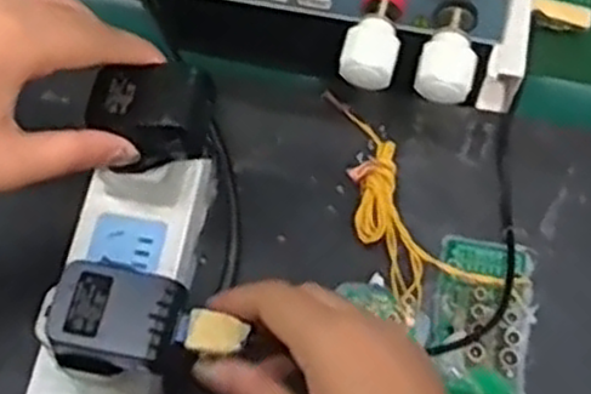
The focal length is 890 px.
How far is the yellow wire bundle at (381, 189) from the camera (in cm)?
45.4
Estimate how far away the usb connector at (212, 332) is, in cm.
35.7
